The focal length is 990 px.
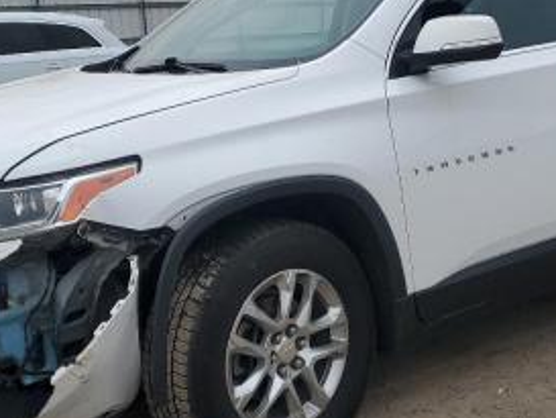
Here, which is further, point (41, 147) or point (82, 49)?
point (82, 49)

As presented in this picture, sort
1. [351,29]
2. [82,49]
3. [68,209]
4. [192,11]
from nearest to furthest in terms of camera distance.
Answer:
1. [68,209]
2. [351,29]
3. [192,11]
4. [82,49]

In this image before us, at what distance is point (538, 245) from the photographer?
3.74 metres

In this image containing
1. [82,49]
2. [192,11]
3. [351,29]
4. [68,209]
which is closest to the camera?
[68,209]

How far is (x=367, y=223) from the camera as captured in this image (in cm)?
330

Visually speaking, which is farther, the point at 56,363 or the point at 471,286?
the point at 471,286

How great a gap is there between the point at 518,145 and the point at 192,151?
51.4 inches

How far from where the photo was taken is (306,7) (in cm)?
376

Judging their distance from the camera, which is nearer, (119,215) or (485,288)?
(119,215)

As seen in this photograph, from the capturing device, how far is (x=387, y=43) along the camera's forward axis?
11.2 feet

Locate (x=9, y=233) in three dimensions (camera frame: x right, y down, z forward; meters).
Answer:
(-0.73, 0.07, 2.79)

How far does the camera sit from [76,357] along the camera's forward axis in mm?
2808

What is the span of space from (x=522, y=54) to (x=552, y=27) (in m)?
0.24

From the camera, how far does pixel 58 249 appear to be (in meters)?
2.81

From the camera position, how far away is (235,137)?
120 inches

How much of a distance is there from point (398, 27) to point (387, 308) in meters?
0.98

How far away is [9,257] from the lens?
2.79 meters

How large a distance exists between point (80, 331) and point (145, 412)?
1.24 meters

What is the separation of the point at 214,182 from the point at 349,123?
21.6 inches

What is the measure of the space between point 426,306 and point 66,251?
1.31m

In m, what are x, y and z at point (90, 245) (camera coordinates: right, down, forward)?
(-0.52, 0.10, 2.83)

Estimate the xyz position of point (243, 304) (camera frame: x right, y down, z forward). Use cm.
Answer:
(-10, 29, 302)

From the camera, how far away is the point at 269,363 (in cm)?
314
